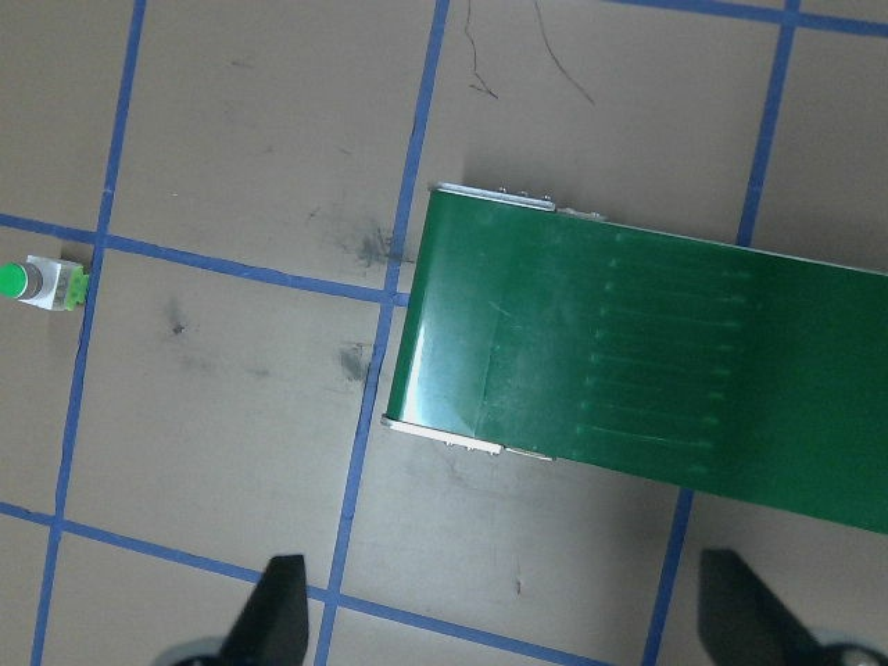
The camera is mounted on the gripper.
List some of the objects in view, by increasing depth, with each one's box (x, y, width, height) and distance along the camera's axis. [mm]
green conveyor belt: [386, 191, 502, 342]; 384 mm
small bottle with green cap: [0, 255, 89, 56]; 480 mm

